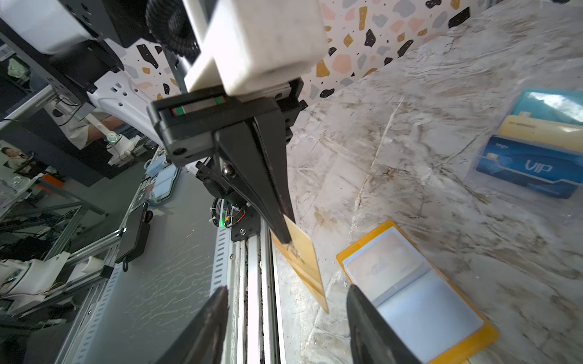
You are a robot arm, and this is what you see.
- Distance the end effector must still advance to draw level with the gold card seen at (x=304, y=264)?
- Roughly 36 millimetres.
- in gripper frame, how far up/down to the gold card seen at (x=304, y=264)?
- Down by 21 millimetres.
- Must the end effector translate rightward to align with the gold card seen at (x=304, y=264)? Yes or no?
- Yes.
